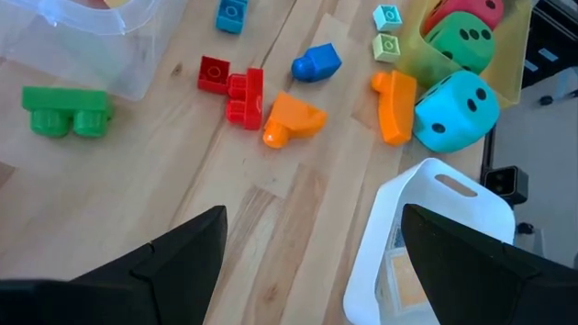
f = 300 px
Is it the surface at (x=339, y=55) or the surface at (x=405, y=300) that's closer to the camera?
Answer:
The surface at (x=405, y=300)
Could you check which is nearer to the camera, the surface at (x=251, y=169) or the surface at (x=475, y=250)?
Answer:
The surface at (x=475, y=250)
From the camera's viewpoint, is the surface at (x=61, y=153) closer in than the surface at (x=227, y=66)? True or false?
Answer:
True
